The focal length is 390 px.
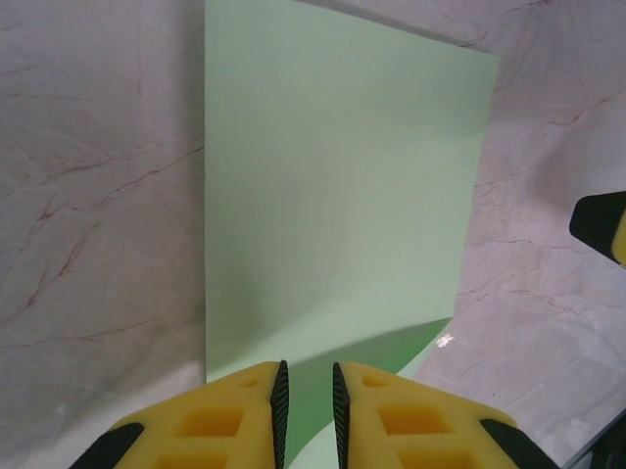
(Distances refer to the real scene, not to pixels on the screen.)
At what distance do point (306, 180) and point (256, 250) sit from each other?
0.023 m

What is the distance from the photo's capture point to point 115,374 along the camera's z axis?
91 millimetres

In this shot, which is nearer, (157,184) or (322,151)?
(157,184)

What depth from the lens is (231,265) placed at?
0.327 ft

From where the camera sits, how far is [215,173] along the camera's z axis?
3.62 inches

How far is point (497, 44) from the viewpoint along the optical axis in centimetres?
13.2

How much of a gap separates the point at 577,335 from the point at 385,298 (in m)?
0.167

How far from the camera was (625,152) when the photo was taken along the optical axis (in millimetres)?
202

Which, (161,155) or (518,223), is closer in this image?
(161,155)

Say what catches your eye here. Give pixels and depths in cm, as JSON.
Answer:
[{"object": "paper", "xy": [341, 196], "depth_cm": 11.3}]

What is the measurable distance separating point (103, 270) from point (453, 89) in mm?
116

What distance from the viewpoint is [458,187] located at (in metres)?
0.139

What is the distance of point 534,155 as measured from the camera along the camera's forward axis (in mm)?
160

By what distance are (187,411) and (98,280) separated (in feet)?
0.121

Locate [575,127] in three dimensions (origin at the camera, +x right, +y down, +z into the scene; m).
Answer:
(0.116, -0.047, 0.171)

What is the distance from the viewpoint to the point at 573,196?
18.5 cm

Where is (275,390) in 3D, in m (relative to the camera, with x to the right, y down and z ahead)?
(-0.007, 0.031, 0.075)

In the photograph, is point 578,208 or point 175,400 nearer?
point 175,400
